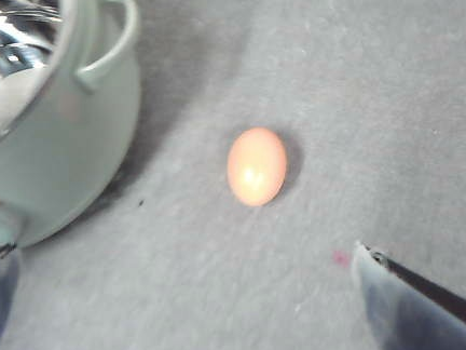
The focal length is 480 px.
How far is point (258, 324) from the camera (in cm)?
33.2
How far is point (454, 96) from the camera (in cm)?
35.9
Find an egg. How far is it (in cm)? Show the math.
Position in the image: (257, 165)
Edges: (257, 128), (257, 205)
Size in the image = 205 - 128 = 77 px
True size ≈ 5.6 cm
Distance from the camera = focal length * true size / size in the image = 480 * 5.6 / 77 = 34.9 cm
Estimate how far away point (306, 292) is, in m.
0.332
